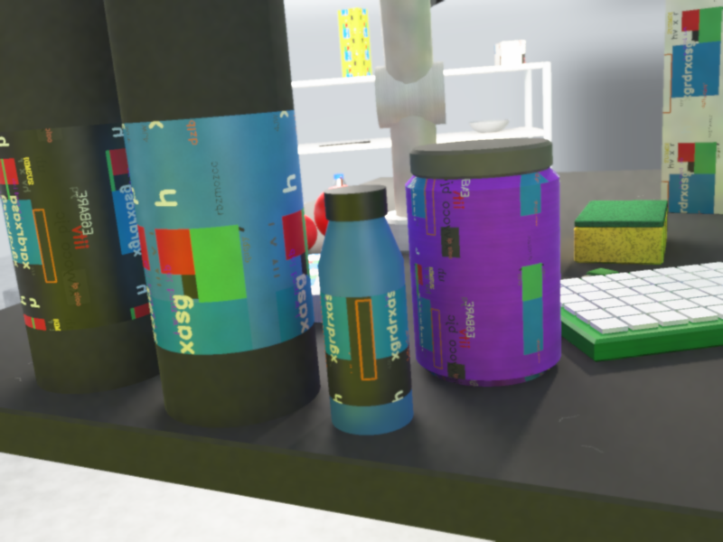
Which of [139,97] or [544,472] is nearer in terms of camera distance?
[544,472]

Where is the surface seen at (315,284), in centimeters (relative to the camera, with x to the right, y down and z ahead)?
(-3.5, 1.0, 55.2)

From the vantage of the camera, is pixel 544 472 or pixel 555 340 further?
pixel 555 340

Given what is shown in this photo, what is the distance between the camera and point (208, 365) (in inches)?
14.14

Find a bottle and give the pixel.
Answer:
(364, 313)

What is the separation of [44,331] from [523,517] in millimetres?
290

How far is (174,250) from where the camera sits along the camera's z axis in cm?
34.8

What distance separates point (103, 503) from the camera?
180.8 cm

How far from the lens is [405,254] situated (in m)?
0.73

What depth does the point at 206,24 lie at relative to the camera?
12.67 inches

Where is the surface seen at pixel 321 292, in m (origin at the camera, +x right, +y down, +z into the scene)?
(-0.019, 0.010, 0.344)

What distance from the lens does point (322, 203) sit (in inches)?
31.12

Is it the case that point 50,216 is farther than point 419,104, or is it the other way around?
point 419,104

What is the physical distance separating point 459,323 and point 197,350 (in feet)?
0.45

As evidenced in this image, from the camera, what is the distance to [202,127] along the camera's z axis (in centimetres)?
33.1

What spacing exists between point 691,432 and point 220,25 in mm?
283

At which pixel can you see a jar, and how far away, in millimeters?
[485, 259], 369 millimeters

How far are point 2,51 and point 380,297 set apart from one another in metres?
0.24

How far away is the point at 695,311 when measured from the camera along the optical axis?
1.433ft

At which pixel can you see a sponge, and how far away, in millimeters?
(622, 232), 619 millimeters
